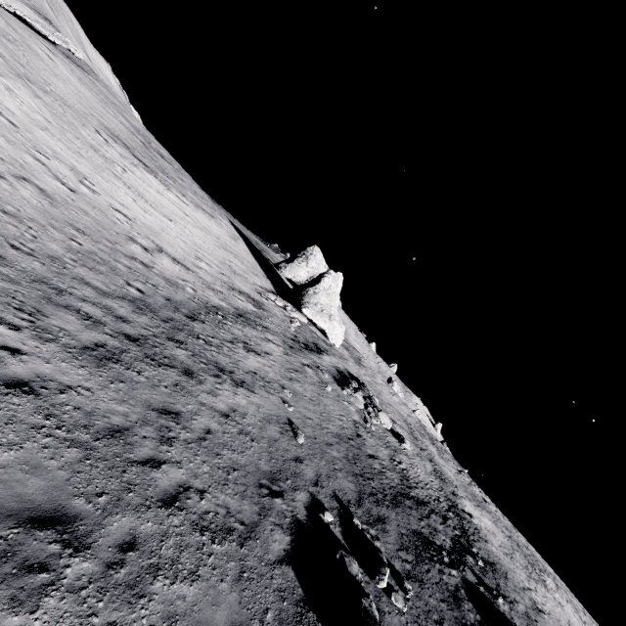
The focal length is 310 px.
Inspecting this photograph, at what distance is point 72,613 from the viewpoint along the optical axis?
451 cm

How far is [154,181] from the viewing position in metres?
25.8

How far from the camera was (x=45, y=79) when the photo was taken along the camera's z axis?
21156 mm

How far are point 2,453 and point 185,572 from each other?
398 cm

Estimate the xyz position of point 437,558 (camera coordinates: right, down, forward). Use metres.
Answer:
(5.16, 10.19, 12.96)

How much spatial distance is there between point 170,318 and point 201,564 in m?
9.61

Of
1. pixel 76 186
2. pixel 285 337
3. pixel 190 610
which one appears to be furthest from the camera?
pixel 285 337

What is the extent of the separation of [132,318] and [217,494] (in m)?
7.17

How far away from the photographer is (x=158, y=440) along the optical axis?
27.1ft

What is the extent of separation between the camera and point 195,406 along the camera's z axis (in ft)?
34.2

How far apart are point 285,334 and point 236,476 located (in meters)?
14.3

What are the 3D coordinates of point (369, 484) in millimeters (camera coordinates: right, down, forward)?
(2547, 7772, 14172)

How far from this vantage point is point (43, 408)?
6.72 meters

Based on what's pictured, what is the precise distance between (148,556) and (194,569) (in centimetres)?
100

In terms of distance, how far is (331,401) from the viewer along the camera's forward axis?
19.1 metres

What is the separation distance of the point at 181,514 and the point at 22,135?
18766mm

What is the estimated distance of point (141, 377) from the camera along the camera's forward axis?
9.72m

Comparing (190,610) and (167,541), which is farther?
(167,541)

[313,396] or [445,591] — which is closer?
[445,591]

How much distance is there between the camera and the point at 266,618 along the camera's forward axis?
6418 mm

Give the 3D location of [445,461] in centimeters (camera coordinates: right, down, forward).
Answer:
(1313, 1468, 3102)

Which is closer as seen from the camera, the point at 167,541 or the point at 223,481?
the point at 167,541

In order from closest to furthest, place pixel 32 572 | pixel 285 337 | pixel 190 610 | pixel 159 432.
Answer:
pixel 32 572 → pixel 190 610 → pixel 159 432 → pixel 285 337
